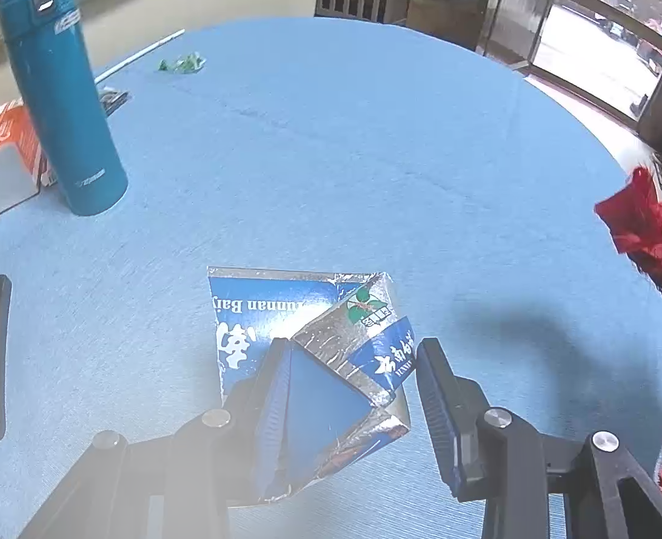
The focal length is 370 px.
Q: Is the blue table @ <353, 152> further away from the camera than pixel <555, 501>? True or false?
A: true
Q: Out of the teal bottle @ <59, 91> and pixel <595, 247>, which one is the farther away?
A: pixel <595, 247>
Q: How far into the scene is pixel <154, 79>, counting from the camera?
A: 45 centimetres
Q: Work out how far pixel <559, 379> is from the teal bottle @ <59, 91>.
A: 43 centimetres
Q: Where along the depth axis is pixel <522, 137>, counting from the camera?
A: 40 centimetres
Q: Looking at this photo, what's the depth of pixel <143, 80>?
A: 44 centimetres
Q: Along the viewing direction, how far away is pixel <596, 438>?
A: 6 centimetres
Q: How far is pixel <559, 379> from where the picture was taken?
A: 22 centimetres
